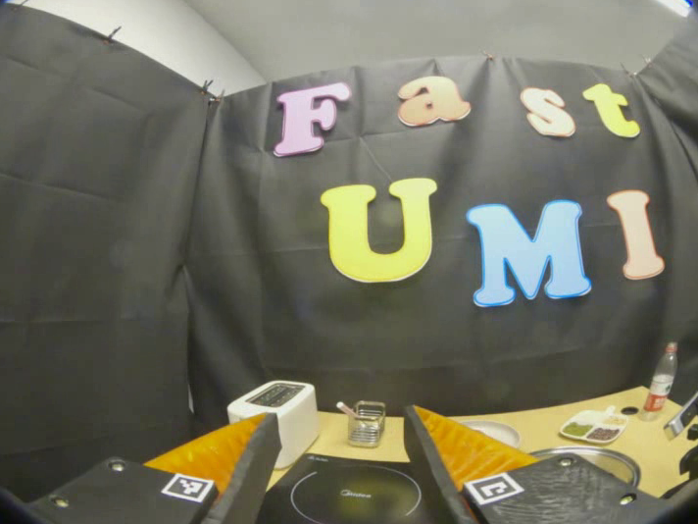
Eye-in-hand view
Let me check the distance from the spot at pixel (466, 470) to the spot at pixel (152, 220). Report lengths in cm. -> Approximately 110.2 centimetres
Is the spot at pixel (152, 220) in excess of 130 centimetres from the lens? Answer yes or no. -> No
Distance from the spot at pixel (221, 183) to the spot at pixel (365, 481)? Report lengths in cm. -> Approximately 110.6 centimetres
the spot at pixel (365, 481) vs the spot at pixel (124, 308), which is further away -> The spot at pixel (124, 308)
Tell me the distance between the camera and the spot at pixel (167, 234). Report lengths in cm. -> Approximately 94.9 centimetres
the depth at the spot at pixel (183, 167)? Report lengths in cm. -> Approximately 104.5 centimetres
